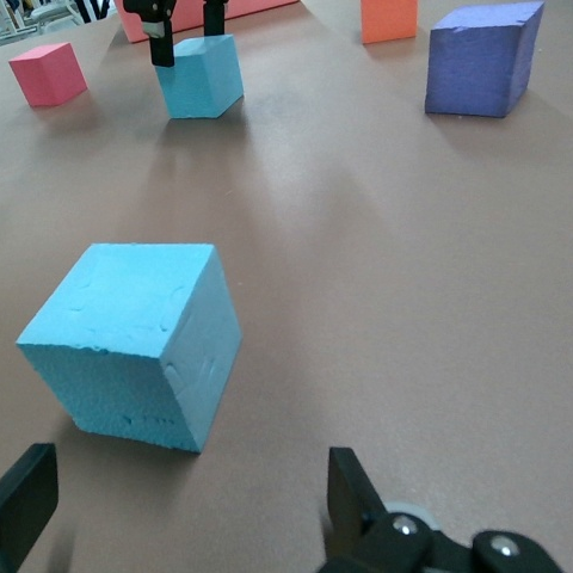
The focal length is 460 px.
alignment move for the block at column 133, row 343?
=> left by 0.8 in, then up by 1.7 in
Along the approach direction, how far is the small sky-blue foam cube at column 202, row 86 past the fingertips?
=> 11.8 in
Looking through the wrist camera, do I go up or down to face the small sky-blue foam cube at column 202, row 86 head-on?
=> up
